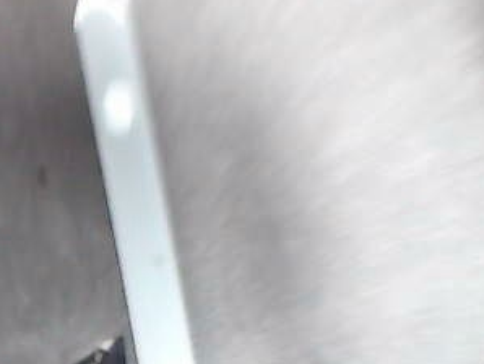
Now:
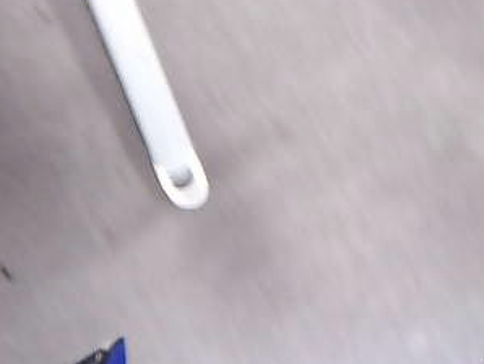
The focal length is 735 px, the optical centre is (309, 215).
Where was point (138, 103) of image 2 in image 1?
[141, 317]
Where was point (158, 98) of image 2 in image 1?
[167, 312]
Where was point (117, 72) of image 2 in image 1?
[122, 269]
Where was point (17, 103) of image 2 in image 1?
out of view
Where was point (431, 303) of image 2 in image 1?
out of view
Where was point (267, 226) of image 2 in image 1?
out of view
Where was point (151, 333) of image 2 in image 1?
out of view
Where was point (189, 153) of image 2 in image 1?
out of view
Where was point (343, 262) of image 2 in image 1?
out of view
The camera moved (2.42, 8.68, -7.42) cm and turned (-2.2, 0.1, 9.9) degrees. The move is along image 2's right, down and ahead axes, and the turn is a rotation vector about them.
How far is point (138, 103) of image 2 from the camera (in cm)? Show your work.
Same point in image 1: (141, 317)
Lens distortion: small
Without the rotation = (141, 317) rotated by (2.2, -0.1, -9.9) degrees = (158, 316)
Disparity in y = 316 - 103 = 213 px
Pixels from centre = 316 - 215 = 101 px
Depth = (focal length · move down - pixels from centre · move ahead) / disparity = (735 · 8.68 - 101 · (-7.42)) / 213 = (6379.8 - (-749.42)) / 213 = 7129.22 / 213 = 33.5 cm
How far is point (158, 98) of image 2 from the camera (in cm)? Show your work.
Same point in image 1: (167, 312)
Lens distortion: small
Without the rotation = (167, 312) rotated by (2.2, -0.1, -9.9) degrees = (183, 307)
Disparity in y = 307 - 98 = 209 px
Pixels from centre = 307 - 215 = 92 px
Depth = (focal length · move down - pixels from centre · move ahead) / disparity = (735 · 8.68 - 92 · (-7.42)) / 209 = (6379.8 - (-682.64)) / 209 = 7062.44 / 209 = 33.8 cm
